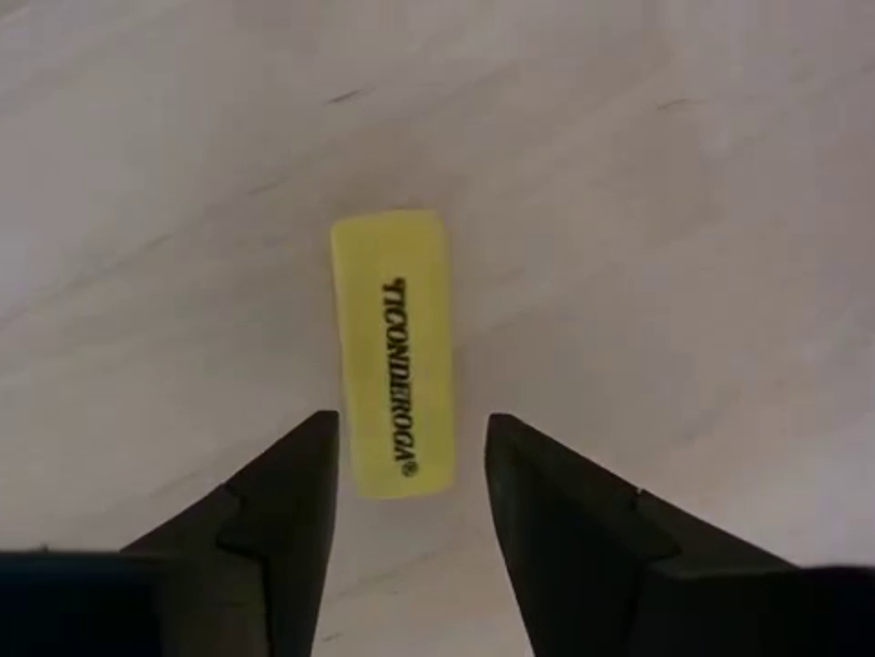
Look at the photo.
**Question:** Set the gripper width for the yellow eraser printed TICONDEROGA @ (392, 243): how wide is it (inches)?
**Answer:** around 0.9in

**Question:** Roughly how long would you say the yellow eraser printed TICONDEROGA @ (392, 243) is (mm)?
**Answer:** around 62mm

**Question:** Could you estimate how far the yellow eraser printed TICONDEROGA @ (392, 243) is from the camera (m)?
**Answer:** around 0.118m

